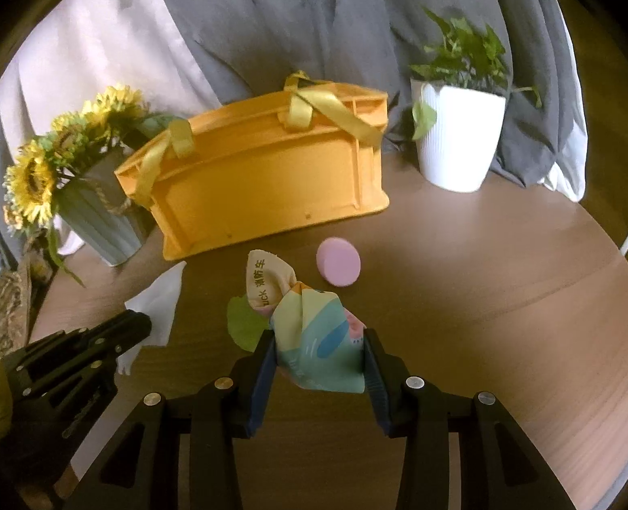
I want to know how far the spot at pixel (260, 374) is from the camera. Give it in m. Number only.
0.079

From the camera, how far is the spot at pixel (526, 319)? Give it in m. Number only.
0.161

Please give distance of the spot at pixel (178, 219) from the spot at pixel (240, 95). Give it in m. Number only.
0.281

